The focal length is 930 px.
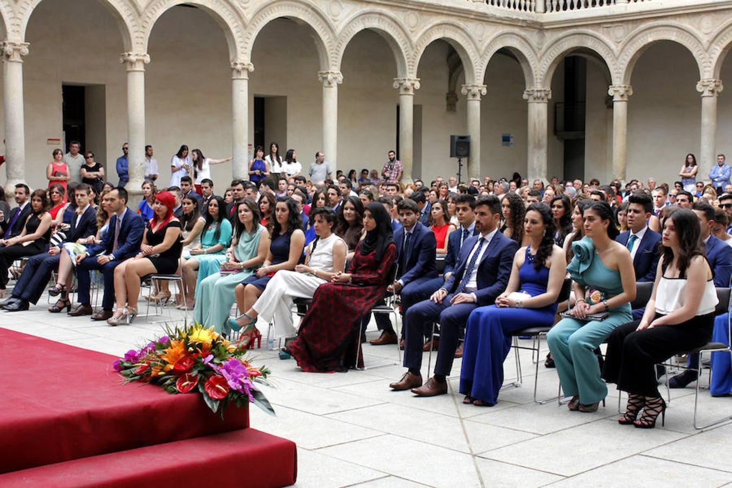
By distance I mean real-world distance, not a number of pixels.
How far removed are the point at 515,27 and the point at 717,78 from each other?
498 centimetres

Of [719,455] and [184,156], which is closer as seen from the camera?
[719,455]

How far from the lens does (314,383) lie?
23.4ft

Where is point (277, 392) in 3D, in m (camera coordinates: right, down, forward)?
(-0.64, 1.08, 6.78)

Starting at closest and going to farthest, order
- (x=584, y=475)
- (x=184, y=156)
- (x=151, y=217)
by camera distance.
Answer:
(x=584, y=475) → (x=151, y=217) → (x=184, y=156)

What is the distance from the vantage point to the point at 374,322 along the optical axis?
10281 mm

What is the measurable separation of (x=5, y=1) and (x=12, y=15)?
0.24m

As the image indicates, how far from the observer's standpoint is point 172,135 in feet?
69.5

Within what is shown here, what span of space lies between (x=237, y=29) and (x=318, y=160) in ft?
10.5

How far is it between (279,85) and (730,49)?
11.2m

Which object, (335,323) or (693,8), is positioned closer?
(335,323)

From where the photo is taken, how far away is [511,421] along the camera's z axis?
6004 millimetres

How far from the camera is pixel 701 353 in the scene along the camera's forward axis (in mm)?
6738

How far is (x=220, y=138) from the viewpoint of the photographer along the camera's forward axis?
72.7 feet

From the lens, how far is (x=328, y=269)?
838cm

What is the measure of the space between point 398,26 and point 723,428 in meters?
16.4

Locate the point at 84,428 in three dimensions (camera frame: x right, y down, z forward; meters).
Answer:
(-1.25, 0.82, 4.14)

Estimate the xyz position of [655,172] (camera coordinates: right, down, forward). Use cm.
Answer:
(821, -202, 2648)

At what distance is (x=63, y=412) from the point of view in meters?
4.10

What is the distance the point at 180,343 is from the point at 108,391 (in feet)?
1.35

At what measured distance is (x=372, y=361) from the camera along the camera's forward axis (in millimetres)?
8062

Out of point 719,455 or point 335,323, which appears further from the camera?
point 335,323

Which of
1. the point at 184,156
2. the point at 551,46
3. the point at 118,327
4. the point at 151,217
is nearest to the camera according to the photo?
the point at 118,327
